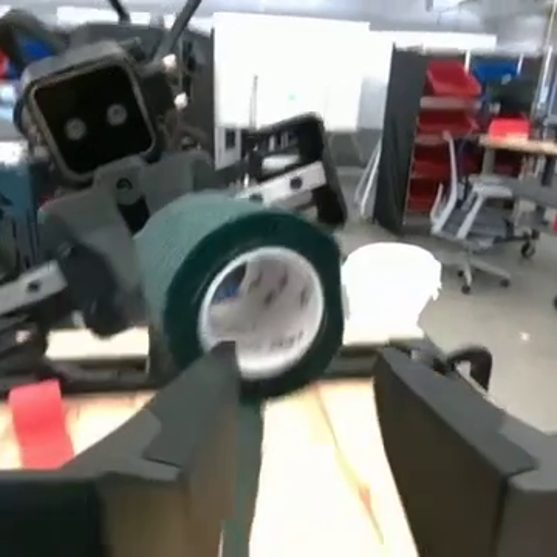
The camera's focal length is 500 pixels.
Robot, how far forward along the tool axis is the roll seen at 240,294 from your fingertips?
0.8 in
Test item: indicate whether the roll seen at 240,294 is located left or right of the gripper.
left
